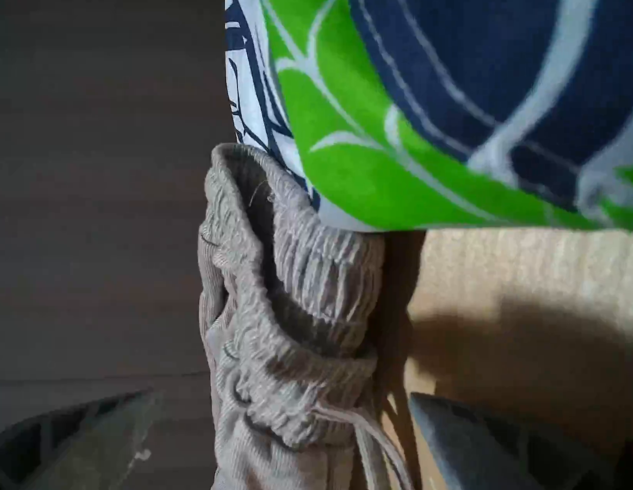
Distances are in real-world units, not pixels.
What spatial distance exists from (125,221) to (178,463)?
0.746m

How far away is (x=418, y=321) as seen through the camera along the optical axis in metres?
0.133

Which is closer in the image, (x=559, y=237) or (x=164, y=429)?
(x=559, y=237)

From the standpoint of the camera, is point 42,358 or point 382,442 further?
point 42,358

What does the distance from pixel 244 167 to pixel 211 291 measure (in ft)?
0.321

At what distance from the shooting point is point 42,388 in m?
0.851

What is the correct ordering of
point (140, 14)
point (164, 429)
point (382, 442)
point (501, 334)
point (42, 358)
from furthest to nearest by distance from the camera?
point (164, 429) → point (42, 358) → point (140, 14) → point (382, 442) → point (501, 334)

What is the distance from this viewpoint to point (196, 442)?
1031 mm

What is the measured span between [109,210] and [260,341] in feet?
2.701

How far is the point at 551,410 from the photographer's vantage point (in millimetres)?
82

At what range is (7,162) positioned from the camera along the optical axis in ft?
2.329

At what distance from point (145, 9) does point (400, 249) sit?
0.852 metres

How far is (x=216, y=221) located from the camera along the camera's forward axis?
18.3cm

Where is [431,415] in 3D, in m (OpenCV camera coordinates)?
(0.030, 0.044, 0.094)

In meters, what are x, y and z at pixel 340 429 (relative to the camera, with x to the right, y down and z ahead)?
(0.011, 0.079, 0.154)

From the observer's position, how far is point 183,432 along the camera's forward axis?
3.308 feet

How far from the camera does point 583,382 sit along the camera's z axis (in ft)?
0.250

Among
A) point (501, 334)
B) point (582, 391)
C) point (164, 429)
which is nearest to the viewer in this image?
point (582, 391)

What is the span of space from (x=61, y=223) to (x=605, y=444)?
96.0 centimetres

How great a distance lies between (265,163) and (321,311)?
76mm

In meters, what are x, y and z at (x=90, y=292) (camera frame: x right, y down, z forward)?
(-0.543, 0.107, 0.844)

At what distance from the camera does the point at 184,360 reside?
0.962m
